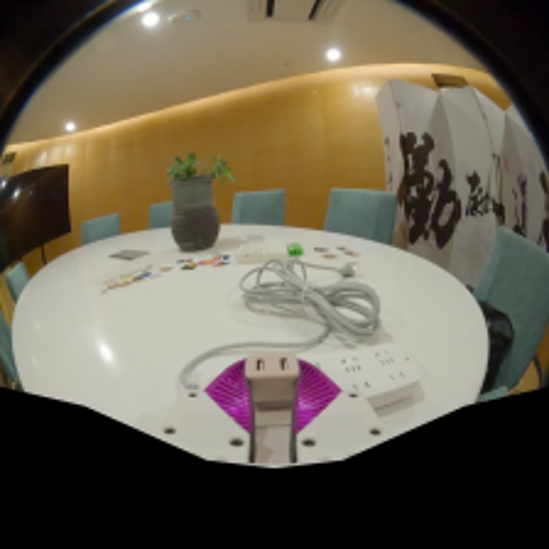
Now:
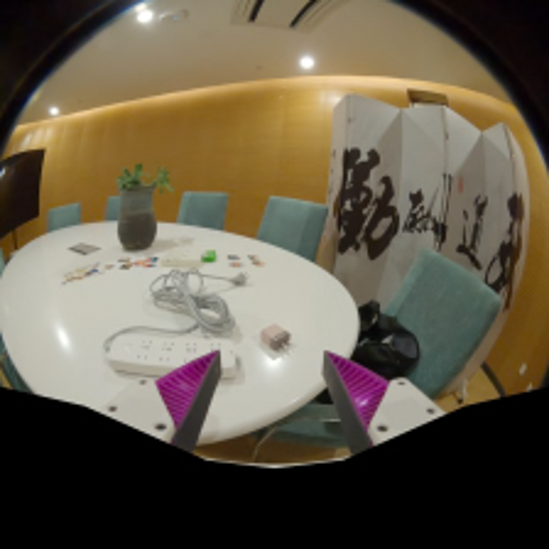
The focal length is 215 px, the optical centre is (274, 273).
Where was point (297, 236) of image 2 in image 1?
[370, 227]
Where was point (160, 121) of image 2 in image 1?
[193, 128]
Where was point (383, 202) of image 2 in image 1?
[444, 186]
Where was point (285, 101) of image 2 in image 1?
[320, 96]
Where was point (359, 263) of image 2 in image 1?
[429, 252]
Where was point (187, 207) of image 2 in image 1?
[241, 207]
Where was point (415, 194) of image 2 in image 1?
[472, 177]
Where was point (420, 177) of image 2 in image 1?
[473, 159]
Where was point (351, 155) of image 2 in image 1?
[408, 140]
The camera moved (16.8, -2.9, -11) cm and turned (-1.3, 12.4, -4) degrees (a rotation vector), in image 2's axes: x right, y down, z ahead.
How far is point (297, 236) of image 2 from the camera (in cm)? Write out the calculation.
In image 1: (370, 227)
Lens distortion: too large to triangulate
Depth ≈ 134.2 cm
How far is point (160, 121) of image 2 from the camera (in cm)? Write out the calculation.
In image 1: (193, 128)
Lens distortion: too large to triangulate
Depth ≈ 228.8 cm
